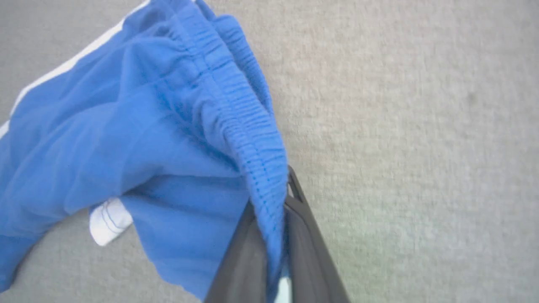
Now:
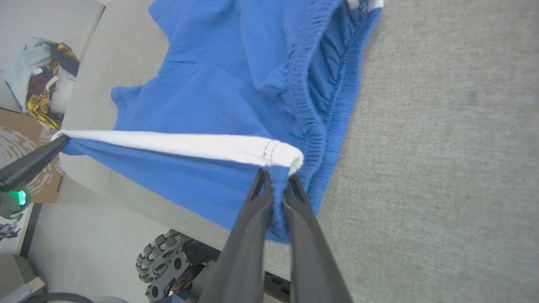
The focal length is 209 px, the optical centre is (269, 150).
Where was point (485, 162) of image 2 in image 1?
out of view
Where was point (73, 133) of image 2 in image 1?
out of view
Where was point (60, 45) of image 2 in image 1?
out of view
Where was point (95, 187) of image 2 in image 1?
out of view
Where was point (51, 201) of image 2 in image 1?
out of view
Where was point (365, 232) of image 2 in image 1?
out of view
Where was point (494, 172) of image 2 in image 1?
out of view
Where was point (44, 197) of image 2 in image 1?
out of view
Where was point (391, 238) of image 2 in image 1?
out of view
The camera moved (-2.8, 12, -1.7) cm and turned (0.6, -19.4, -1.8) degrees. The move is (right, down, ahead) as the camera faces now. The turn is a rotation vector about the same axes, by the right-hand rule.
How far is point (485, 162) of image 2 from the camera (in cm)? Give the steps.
Same point in image 1: out of view, so can't triangulate
Depth by eye ≈ 10.5 cm
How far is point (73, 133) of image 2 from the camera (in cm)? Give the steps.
Same point in image 1: out of view, so can't triangulate
Depth by eye ≈ 24.2 cm
